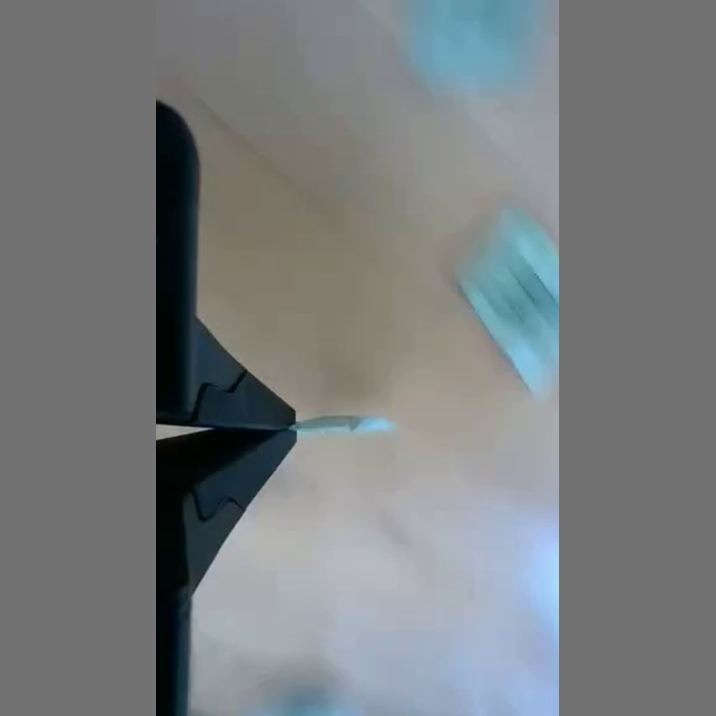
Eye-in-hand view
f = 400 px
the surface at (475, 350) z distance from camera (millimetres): 157
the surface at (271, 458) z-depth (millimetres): 87
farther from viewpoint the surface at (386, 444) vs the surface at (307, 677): surface at (307, 677)
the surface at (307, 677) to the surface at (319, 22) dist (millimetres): 332
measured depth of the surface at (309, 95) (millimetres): 117
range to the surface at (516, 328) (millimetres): 152
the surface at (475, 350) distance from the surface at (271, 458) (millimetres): 99
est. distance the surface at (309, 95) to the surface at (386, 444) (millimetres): 130
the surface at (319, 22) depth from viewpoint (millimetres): 110
